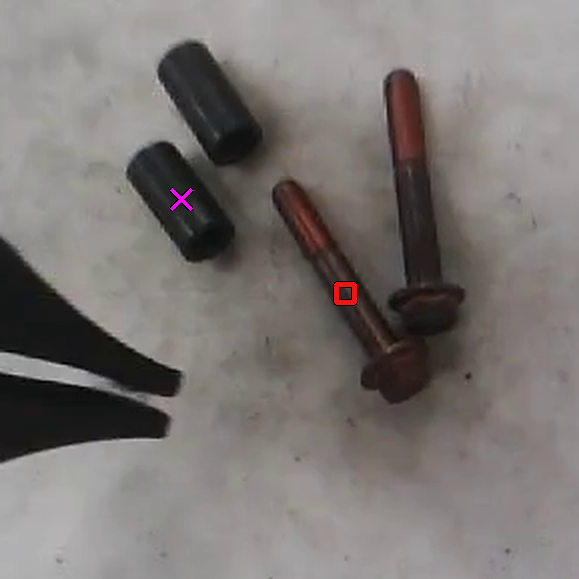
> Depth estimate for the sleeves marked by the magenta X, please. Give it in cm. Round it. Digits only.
29
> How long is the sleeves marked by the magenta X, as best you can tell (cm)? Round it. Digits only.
4
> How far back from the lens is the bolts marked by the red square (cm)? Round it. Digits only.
27
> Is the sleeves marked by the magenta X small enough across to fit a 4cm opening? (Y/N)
Y
